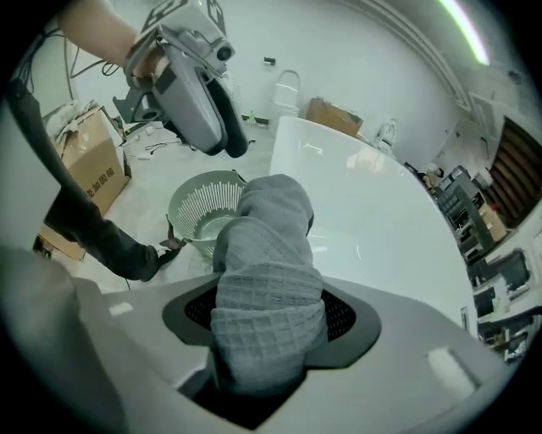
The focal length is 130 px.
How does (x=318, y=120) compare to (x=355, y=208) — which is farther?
(x=318, y=120)

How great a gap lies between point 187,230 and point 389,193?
990 millimetres

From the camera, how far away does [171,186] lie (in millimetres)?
793

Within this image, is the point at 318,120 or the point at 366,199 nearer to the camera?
the point at 366,199

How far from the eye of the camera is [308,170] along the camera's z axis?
50.9 cm

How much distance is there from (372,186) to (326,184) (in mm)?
247

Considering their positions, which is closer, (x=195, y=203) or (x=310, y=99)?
(x=195, y=203)

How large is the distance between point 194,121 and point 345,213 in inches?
27.74

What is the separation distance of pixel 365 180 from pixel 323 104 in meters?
1.364

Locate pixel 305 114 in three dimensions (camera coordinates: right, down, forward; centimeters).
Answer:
(56.9, -167.2, 182.1)

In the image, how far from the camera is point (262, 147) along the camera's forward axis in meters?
1.379

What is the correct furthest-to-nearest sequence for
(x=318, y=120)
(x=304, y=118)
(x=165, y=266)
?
(x=304, y=118) > (x=318, y=120) > (x=165, y=266)

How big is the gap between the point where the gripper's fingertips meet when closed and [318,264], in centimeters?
54.7

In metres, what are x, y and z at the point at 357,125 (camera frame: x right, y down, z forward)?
(1.080, -1.110, 1.236)

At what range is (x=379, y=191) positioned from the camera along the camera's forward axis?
20.90 inches

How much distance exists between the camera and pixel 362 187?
1.751ft

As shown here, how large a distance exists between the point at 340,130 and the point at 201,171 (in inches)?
65.02

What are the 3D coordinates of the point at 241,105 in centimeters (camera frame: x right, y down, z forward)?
(-50.5, -182.0, 175.3)

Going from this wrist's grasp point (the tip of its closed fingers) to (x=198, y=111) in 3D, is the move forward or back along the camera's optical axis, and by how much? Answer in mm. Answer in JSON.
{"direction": "back", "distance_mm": 37}

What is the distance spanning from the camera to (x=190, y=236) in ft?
1.709

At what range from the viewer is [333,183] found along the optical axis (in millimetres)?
535

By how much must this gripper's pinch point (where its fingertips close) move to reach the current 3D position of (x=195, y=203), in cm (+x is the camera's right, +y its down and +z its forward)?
(-35.0, -9.8, 43.8)

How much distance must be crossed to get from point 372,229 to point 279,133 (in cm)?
65.7

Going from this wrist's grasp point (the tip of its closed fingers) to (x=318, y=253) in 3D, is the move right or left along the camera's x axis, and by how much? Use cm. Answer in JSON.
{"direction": "right", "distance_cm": 23.6}

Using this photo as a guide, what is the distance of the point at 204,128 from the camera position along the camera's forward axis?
74mm

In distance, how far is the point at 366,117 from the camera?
1649 millimetres

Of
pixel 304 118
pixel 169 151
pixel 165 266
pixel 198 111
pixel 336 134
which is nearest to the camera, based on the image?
pixel 198 111
